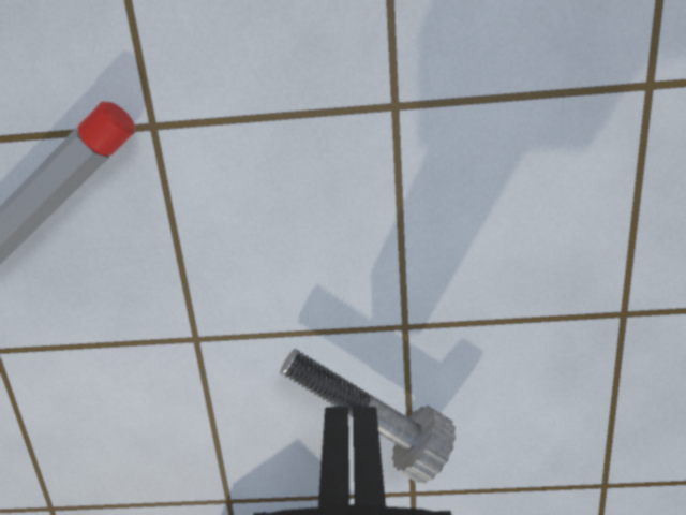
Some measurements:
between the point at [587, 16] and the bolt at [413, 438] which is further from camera bolt at [413, 438]
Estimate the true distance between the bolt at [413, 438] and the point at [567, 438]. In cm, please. 4.9
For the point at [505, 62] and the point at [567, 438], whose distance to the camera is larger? point at [567, 438]
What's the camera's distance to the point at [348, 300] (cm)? 14.1
